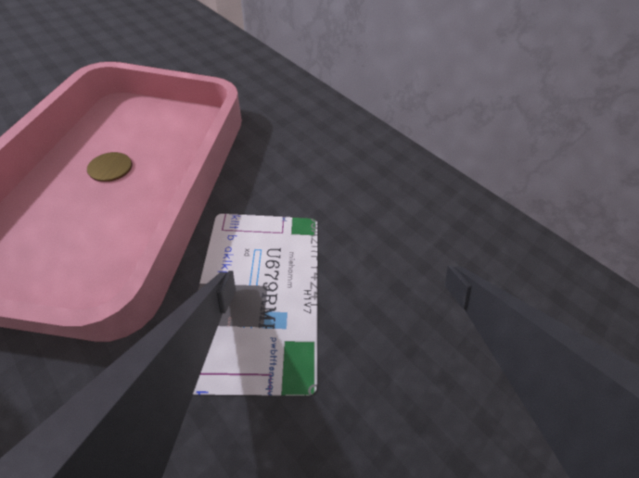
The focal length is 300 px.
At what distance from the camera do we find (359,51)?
1.471 feet

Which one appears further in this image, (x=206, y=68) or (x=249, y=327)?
(x=206, y=68)

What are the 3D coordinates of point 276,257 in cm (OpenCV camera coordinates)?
(-2.1, 0.9, 14.7)

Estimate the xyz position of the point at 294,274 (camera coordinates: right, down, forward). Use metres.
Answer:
(-0.012, 0.017, 0.143)

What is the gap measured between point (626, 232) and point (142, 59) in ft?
1.671

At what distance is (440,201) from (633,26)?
0.831 ft

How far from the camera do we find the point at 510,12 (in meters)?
0.299

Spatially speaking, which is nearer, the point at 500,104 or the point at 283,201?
the point at 283,201

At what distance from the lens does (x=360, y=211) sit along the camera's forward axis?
6.67 inches

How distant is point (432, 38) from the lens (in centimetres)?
36.4

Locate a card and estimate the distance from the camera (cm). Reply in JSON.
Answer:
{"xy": [263, 307], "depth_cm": 13.3}

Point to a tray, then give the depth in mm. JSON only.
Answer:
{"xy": [89, 220], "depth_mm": 146}

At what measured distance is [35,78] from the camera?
210 mm

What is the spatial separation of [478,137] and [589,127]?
0.366 ft

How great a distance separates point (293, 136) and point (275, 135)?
0.039 feet

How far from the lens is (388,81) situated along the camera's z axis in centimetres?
44.2

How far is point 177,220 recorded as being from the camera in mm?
133

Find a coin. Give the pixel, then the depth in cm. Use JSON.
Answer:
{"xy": [109, 167], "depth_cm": 16.4}

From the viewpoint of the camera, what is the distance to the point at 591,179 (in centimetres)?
32.7

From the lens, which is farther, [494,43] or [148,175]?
[494,43]
